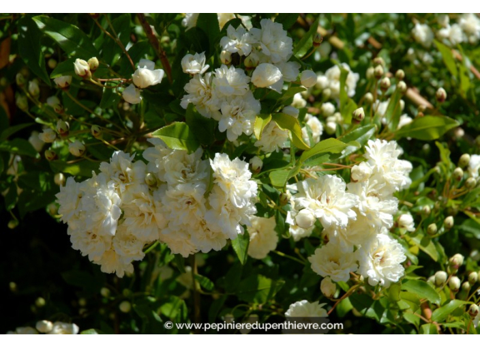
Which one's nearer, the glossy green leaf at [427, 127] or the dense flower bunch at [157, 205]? dense flower bunch
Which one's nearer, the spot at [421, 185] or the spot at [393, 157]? spot at [393, 157]
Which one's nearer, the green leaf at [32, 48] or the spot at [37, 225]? green leaf at [32, 48]
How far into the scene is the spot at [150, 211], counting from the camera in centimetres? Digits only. 35.9
